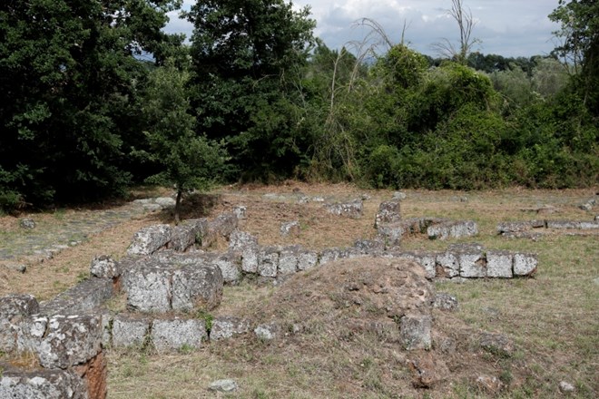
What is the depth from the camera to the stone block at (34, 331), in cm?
608.2
